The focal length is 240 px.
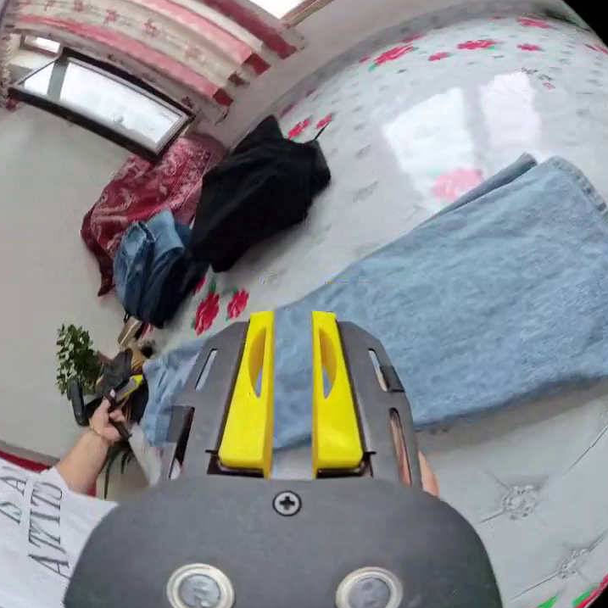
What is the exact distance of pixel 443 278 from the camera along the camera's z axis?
8.42 inches

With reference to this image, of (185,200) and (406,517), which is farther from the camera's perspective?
(185,200)

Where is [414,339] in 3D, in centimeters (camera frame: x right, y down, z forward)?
(10.4, 3.2, 21.0)

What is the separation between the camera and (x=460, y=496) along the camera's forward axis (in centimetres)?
13.2

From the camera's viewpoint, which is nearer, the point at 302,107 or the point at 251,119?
the point at 302,107

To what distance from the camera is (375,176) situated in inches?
14.55

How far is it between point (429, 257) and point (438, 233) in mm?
31

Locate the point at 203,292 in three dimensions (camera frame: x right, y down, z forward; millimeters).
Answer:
(-296, -35, 661)

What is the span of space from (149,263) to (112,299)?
1.046 metres

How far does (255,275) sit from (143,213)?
3.680ft

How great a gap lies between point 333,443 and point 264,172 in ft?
1.508

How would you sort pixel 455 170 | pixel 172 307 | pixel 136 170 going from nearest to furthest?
pixel 455 170, pixel 172 307, pixel 136 170

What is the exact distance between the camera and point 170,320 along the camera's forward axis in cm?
79.2

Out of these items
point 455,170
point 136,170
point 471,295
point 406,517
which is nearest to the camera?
point 406,517

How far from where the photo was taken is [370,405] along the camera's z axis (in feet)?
0.234

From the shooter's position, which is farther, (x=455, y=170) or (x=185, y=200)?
(x=185, y=200)

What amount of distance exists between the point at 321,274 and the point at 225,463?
0.321m

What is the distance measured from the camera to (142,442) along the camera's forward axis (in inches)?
21.24

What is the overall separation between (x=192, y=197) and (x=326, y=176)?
1.125 m

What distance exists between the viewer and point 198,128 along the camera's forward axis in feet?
4.187

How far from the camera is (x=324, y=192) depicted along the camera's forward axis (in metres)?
0.448

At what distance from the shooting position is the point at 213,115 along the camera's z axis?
1.113 m

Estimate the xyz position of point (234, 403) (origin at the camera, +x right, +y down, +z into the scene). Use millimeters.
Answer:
(-22, 32, 70)
